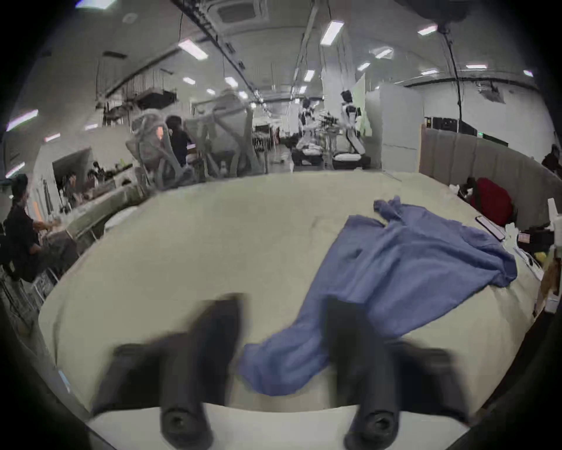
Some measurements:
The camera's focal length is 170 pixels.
The image puts the surface at <176, 151> at a depth of 1.284 metres.
Measured point to point, the surface at <209, 112> and the surface at <156, 186> are 0.849 metres apart.
Straight-line distance, the surface at <395, 138> to the surface at <219, 84>: 6.780 metres.
The surface at <219, 84> is at a depth of 4.960 metres.
